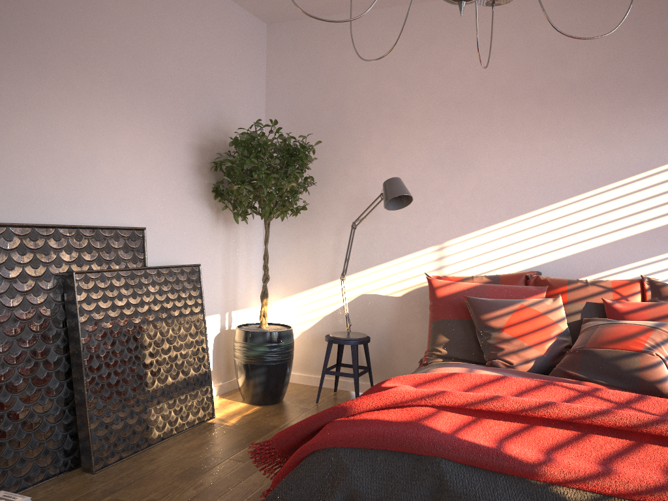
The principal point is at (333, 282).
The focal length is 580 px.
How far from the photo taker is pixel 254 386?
4061 mm

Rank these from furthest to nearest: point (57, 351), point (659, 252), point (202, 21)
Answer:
1. point (202, 21)
2. point (659, 252)
3. point (57, 351)

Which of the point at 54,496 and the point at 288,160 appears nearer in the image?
the point at 54,496

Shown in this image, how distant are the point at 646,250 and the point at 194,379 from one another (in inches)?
118

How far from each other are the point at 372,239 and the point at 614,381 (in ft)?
6.91

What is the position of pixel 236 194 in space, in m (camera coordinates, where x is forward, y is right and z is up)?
(4.05, -0.68, 0.62)

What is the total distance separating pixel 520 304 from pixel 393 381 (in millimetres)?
1112

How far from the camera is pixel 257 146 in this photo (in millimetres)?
3765

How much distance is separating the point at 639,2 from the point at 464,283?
6.76 feet

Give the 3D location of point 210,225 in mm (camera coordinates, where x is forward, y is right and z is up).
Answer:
(4145, -887, 408)

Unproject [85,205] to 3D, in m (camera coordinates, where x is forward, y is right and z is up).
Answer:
(3.11, -1.34, 0.41)

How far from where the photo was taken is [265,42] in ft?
15.3

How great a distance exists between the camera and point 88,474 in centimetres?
289

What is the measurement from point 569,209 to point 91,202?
9.77ft

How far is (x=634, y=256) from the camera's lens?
3713 millimetres

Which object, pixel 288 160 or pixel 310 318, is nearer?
pixel 288 160

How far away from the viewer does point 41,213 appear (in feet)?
9.41

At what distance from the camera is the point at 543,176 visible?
3904 millimetres

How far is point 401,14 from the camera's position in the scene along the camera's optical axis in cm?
422

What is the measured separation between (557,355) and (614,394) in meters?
0.86

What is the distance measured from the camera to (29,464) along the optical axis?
2721 mm

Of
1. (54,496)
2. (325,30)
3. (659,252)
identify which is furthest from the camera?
(325,30)
